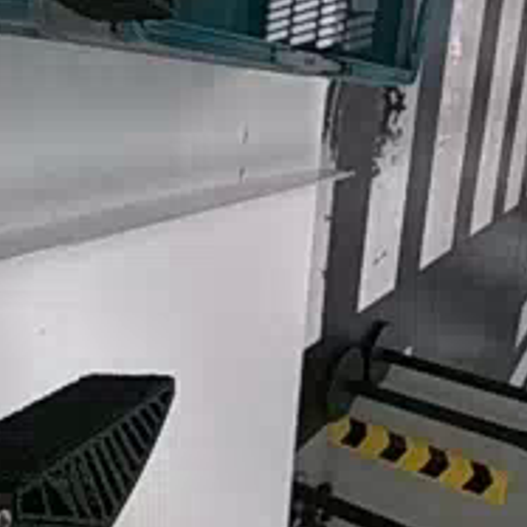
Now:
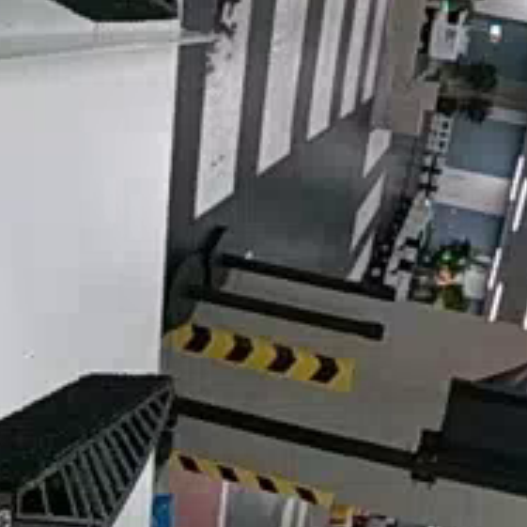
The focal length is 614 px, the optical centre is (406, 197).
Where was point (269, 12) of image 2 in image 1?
[433, 115]
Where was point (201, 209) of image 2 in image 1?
[364, 303]
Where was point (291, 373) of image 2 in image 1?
[443, 478]
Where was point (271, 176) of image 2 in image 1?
[433, 271]
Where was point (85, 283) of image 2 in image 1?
[222, 402]
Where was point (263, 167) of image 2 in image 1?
[425, 263]
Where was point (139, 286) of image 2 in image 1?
[274, 403]
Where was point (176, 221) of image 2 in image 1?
[339, 315]
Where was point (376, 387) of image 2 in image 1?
out of view
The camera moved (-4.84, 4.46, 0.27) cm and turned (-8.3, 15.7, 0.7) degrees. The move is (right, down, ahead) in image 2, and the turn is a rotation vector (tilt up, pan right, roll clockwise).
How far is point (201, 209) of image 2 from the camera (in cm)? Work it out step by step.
Match in image 1: (364, 303)
Lens distortion: small
With the camera's turn undone = (364, 303) rotated by (8.3, -15.7, -0.7) degrees = (190, 218)
Disparity in x = 190 − 201 = -11 px
Pixels from centre = 190 − 406 = -216 px
Depth = (focal length × move right − pixels from centre × move ahead) ÷ disparity = (614 × (-4.84) − (-216) × 0.27) ÷ (-11) = (-2971.76 − (-58.32)) ÷ (-11) = -2913.44 ÷ (-11) = 264.9 cm
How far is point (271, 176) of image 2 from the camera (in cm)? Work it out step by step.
Match in image 1: (433, 271)
Lens distortion: small
With the camera's turn undone = (433, 271) rotated by (8.3, -15.7, -0.7) degrees = (263, 183)
Disparity in x = 263 − 271 = -8 px, too small to triangulate
Depth by eye ≈ 361.1 cm
